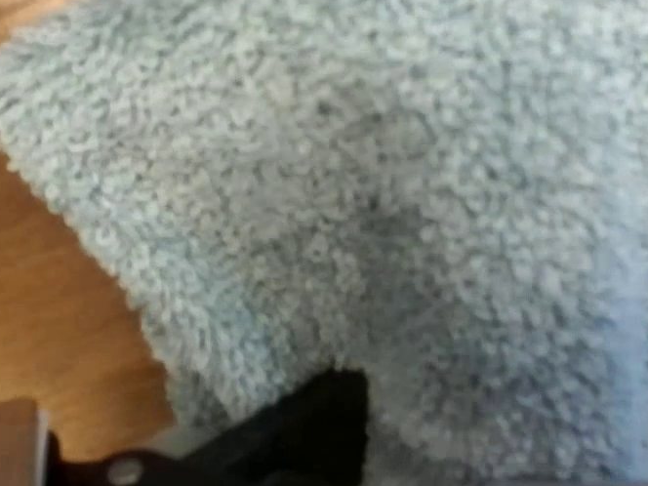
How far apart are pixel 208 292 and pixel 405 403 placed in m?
0.042

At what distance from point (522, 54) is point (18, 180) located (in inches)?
3.46

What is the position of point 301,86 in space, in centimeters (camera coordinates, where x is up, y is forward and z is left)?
(2.6, 11.8, 0.4)

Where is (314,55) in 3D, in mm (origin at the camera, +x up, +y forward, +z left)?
(30, 116, 1)

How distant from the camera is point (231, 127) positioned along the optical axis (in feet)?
0.396

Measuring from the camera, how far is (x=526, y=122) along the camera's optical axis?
4.51 inches

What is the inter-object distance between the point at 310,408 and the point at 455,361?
0.096ft

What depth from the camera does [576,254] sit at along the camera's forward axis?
0.118 m

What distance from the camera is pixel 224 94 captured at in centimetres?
11.9

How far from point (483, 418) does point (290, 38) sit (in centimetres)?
7.5

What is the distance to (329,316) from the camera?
0.132 metres

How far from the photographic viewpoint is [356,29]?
11.4 centimetres

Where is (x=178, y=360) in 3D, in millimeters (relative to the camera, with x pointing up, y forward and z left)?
(-21, 129, 25)

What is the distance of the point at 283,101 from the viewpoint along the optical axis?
11.9 centimetres

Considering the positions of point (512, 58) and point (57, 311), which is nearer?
point (512, 58)

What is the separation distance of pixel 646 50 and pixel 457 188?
3.8 cm

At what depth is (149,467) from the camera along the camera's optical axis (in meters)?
0.096

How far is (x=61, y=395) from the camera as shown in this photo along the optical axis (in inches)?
5.41
